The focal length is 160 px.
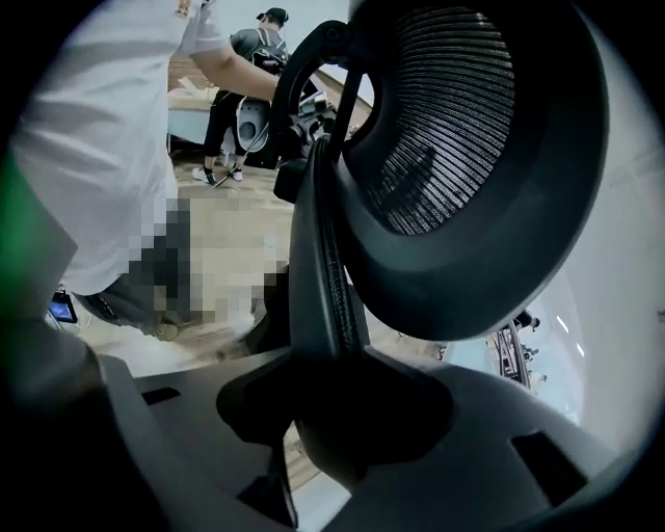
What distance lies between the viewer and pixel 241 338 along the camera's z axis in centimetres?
102.1
